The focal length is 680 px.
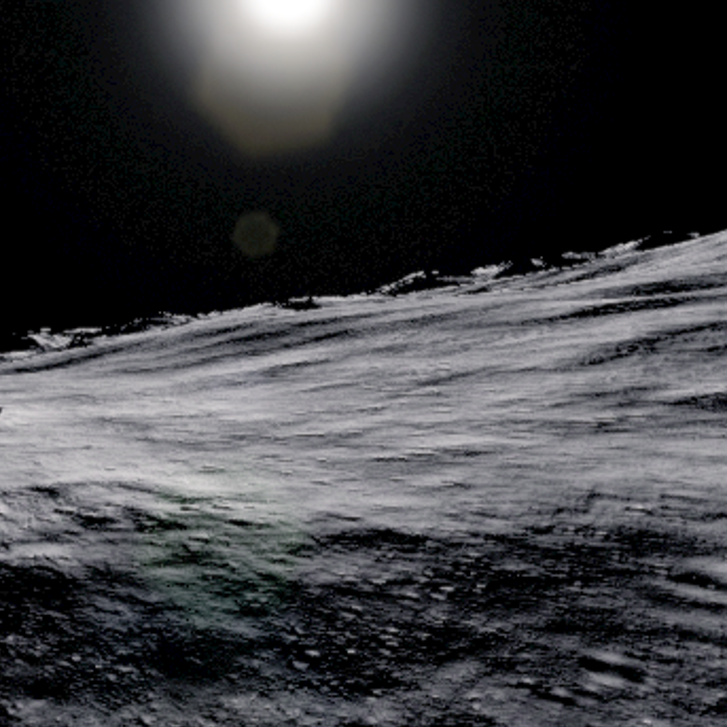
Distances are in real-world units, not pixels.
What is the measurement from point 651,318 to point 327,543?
4530 cm

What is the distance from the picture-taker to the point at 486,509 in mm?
19404

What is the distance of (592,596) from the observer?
14.6 m

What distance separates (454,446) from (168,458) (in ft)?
35.3

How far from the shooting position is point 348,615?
1405 cm

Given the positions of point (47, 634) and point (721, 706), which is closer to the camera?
point (721, 706)

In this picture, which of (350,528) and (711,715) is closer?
(711,715)

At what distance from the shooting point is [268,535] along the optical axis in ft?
59.1

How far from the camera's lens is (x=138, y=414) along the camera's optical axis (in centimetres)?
3901

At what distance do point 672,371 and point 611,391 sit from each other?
5.14m

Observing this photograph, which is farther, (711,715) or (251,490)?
(251,490)

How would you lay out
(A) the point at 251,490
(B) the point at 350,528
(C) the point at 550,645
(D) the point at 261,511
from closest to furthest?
(C) the point at 550,645 < (B) the point at 350,528 < (D) the point at 261,511 < (A) the point at 251,490

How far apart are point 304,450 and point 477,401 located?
34.9 ft

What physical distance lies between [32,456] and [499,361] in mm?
30573

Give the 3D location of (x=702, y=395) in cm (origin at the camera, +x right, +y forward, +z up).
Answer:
(1344, 3078, -118)

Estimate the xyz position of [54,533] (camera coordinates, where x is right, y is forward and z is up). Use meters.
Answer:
(-8.37, 17.57, -4.61)

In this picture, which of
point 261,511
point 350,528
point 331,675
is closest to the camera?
point 331,675

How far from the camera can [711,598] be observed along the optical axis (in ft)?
46.9

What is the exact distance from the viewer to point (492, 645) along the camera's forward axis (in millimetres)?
13038

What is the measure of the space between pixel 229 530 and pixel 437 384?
78.7ft

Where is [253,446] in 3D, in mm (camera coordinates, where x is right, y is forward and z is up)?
(-4694, 27942, -3422)

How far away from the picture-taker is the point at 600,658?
12.6m

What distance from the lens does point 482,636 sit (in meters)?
13.3
